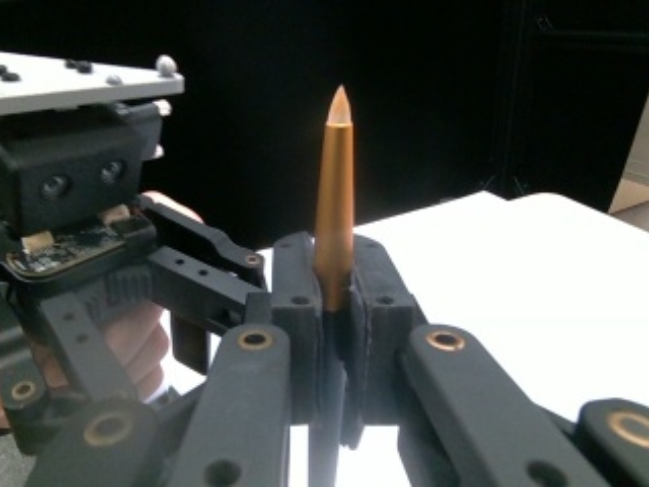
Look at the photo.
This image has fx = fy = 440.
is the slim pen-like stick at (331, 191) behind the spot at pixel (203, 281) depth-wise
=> No.
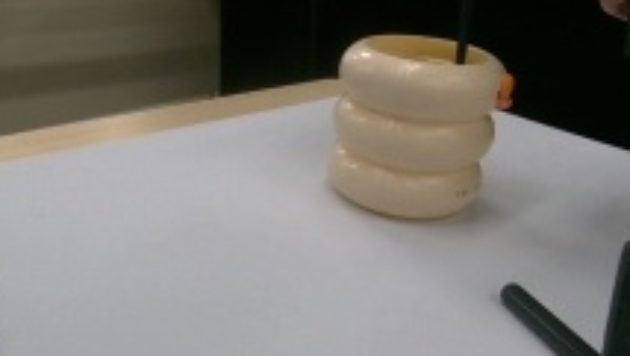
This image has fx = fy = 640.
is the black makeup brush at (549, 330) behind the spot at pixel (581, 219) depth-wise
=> No.
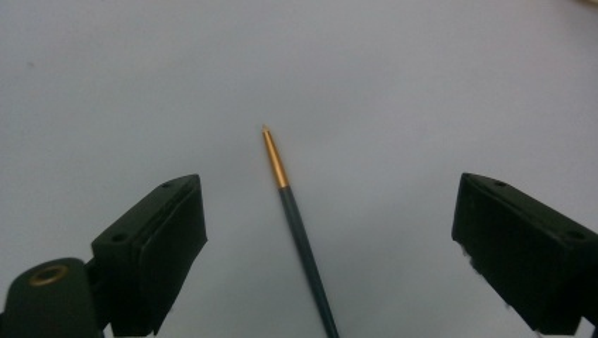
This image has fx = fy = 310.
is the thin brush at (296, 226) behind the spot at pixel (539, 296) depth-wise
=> Yes.
